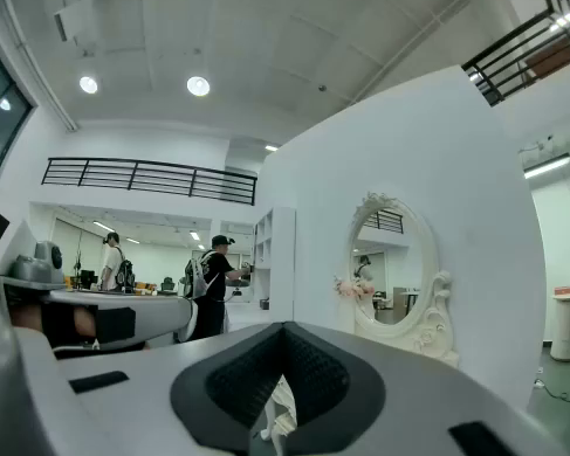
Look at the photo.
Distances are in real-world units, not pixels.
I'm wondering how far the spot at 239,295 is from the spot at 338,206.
2.51 m
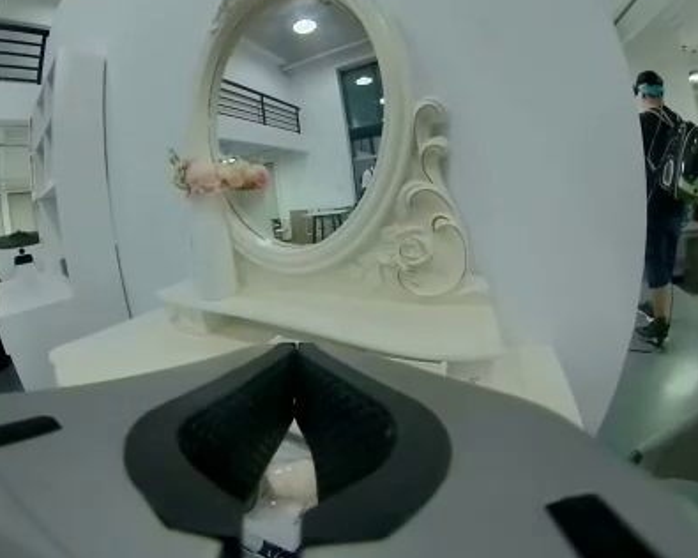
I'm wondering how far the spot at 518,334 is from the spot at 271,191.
0.61 m
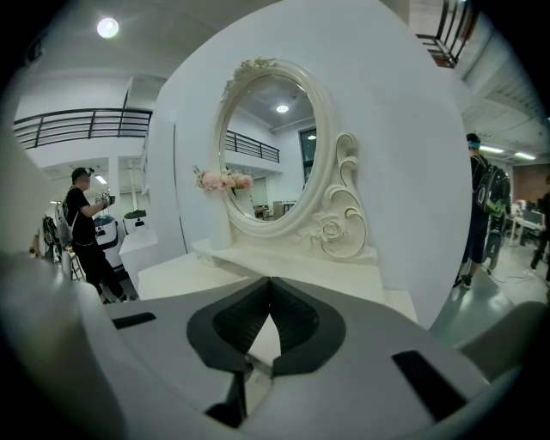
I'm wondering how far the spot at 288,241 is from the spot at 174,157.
1.38 m
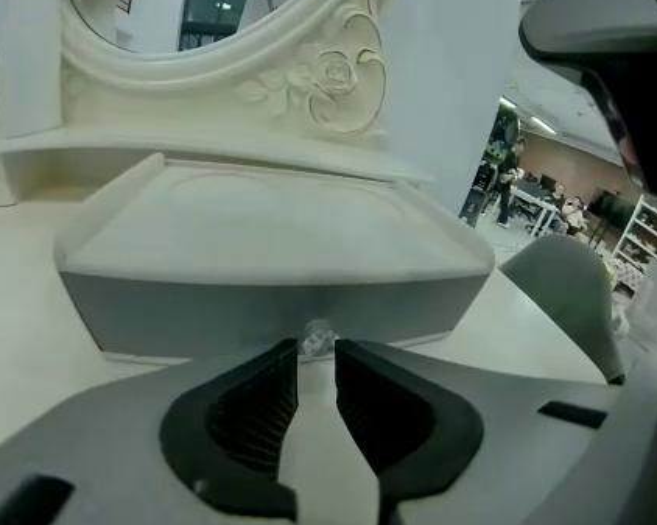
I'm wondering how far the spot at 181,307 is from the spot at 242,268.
0.03 m
